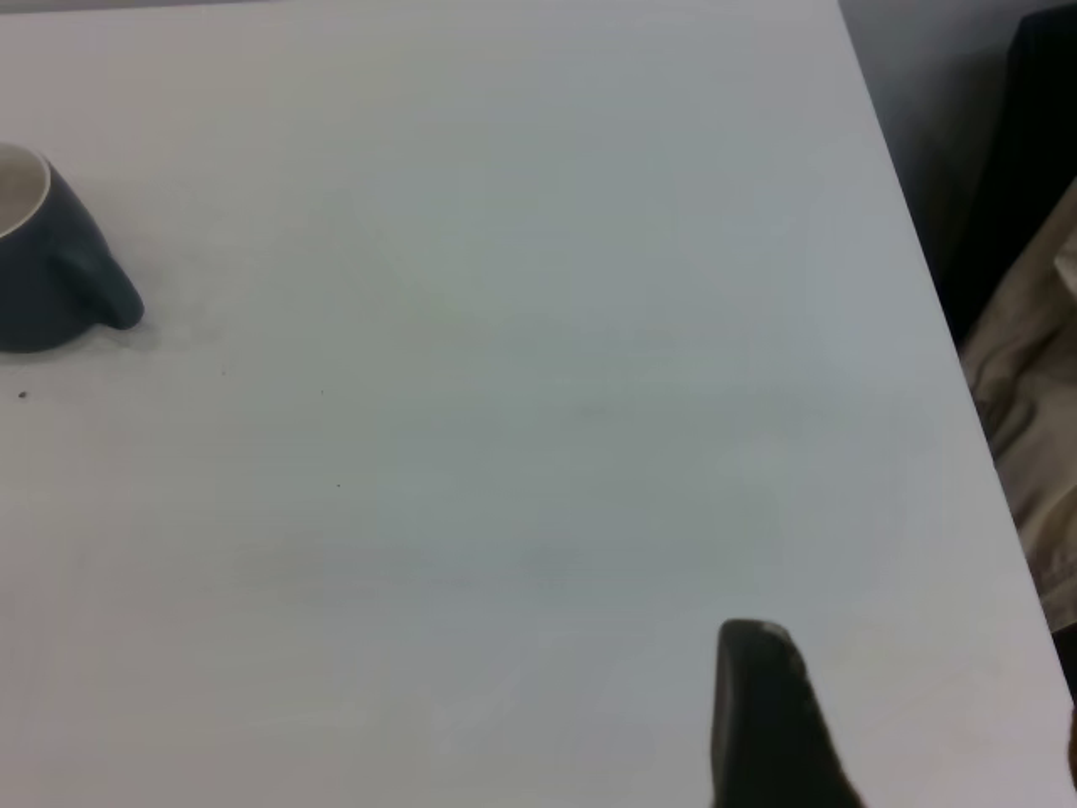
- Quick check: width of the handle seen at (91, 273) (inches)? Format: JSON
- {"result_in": 1.1}
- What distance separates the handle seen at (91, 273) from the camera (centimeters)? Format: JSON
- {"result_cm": 54.3}
